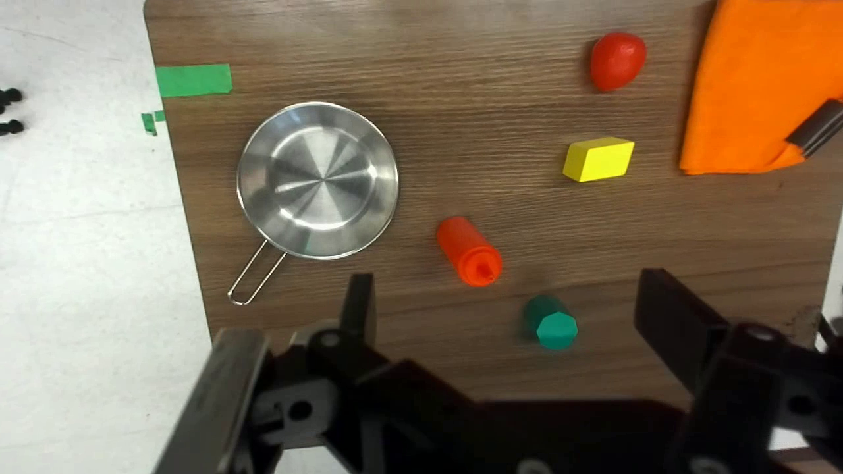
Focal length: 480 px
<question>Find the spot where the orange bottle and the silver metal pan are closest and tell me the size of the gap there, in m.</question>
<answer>0.044</answer>
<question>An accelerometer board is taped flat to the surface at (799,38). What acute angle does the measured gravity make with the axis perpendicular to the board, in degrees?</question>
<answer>4</answer>
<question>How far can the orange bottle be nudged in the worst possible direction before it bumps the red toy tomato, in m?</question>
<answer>0.163</answer>
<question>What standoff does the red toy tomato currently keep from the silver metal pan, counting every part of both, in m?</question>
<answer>0.186</answer>
